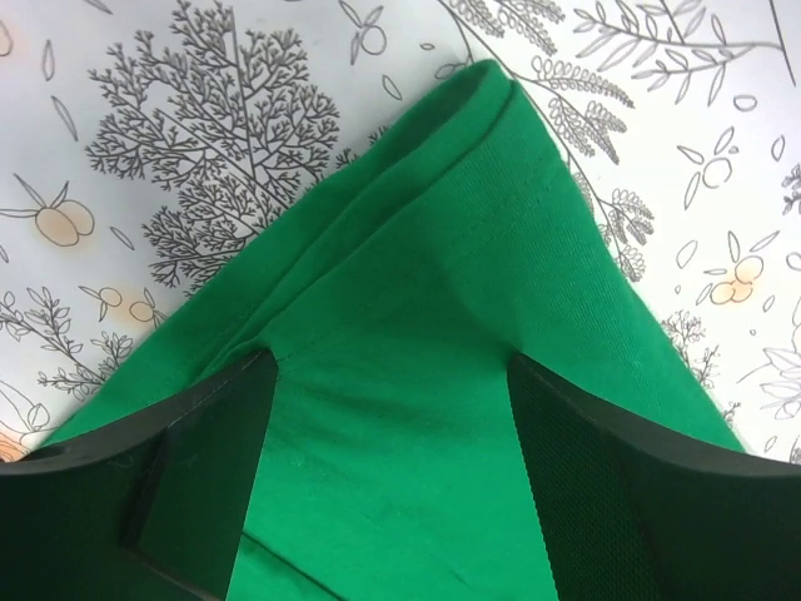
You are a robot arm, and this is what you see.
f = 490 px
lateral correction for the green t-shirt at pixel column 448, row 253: right
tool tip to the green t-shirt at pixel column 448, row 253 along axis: 0.4 in
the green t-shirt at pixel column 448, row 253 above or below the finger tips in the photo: above
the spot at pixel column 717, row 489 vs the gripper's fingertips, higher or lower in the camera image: lower
